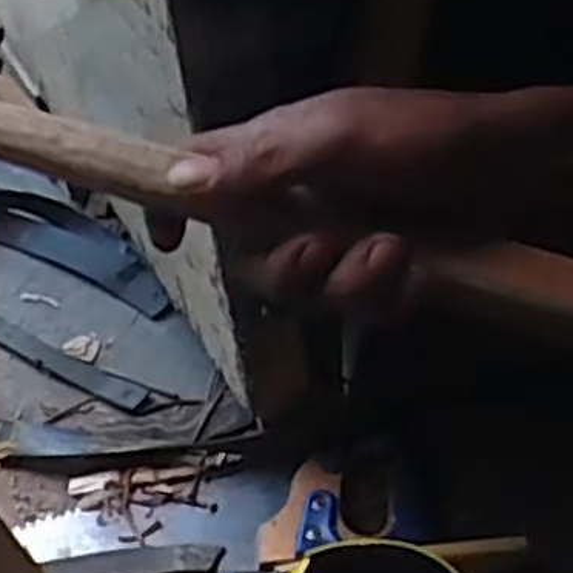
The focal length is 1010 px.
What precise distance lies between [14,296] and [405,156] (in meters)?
0.61

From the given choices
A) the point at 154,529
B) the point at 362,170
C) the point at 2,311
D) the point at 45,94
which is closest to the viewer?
the point at 362,170

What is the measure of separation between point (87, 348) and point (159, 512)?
0.17m

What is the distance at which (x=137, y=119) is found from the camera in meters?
1.03

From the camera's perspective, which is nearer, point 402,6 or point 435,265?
point 435,265

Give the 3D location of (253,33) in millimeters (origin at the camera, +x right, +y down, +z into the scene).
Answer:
(-18, -134, 536)

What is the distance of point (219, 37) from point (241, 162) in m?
0.18

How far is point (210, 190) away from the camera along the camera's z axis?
1.201 ft

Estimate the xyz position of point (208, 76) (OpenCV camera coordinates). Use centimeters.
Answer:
(-4.0, -10.7, 51.6)

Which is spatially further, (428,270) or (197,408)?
(197,408)

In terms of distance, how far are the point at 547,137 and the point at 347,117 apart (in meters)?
0.08

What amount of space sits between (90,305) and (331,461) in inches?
10.52

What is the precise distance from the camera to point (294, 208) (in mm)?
377

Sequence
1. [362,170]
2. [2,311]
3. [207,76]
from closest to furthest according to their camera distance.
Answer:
[362,170] < [207,76] < [2,311]

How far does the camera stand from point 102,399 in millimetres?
829

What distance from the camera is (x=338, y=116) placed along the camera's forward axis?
0.36 m

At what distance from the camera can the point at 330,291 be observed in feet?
1.23

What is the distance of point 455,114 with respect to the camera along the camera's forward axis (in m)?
0.38

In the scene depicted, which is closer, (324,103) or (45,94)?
(324,103)

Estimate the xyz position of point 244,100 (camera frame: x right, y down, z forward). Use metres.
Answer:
(-0.022, -0.097, 0.529)

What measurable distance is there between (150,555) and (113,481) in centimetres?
7.6

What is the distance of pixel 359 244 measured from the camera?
369mm

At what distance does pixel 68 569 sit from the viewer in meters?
0.72
